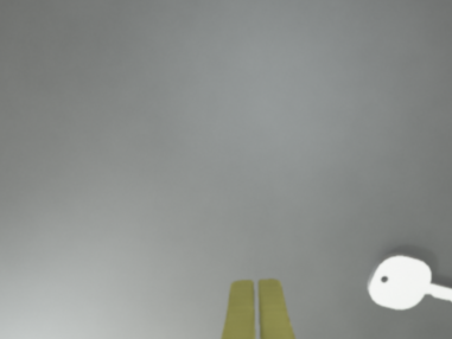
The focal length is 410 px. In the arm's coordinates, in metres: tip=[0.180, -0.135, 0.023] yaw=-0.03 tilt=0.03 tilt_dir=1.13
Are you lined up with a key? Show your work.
Key: pixel (409, 283)
Where the gripper would land: (250, 195)
Error right in the picture ~ 0.071 m
Error up in the picture ~ -0.045 m
Picture right, in the arm's axes = (cos(yaw), sin(yaw)) = (cos(-0.03), sin(-0.03)) = (1.000, -0.030)
Picture up, in the arm's axes = (-sin(yaw), cos(yaw)) = (0.030, 1.000)
Move = error right * picture right + error up * picture up = 0.071 * (1.000, -0.030) + (-0.045) * (0.030, 1.000) = (0.070, -0.047) m
New position = tip + move = (0.180, -0.135) + (0.070, -0.047) = (0.250, -0.182) m
Length of the move = sqrt(0.070**2 + (-0.047)**2) = 0.084 m
Lined up (within 0.02 m)? 0.084 >= 0.02, so no
